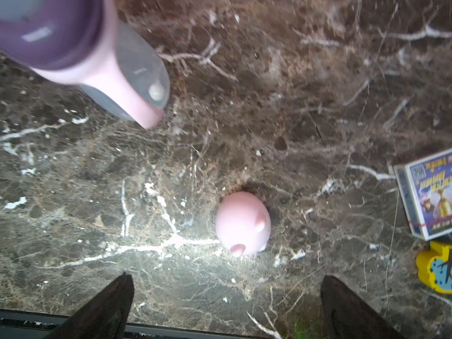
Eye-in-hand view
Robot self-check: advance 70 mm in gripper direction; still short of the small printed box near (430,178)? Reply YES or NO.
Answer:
YES
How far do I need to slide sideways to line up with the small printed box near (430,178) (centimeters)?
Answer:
Measured sideways from the fingers, the position of the small printed box near (430,178) is 23.9 cm right.
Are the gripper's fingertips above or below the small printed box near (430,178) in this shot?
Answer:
In the shot, the gripper's fingertips are below the small printed box near (430,178).
